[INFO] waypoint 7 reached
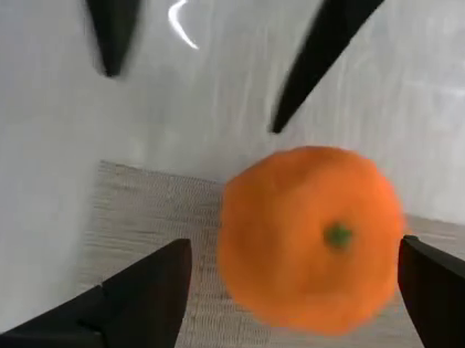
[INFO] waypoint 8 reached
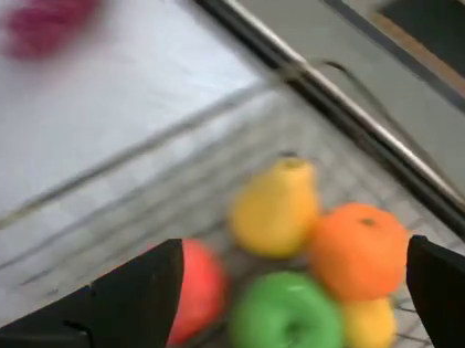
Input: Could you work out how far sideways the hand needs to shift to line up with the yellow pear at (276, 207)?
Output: For the yellow pear at (276, 207): 0.2 in to the left.
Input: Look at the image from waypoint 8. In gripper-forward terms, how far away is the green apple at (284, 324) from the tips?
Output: Approx. 3.7 in.
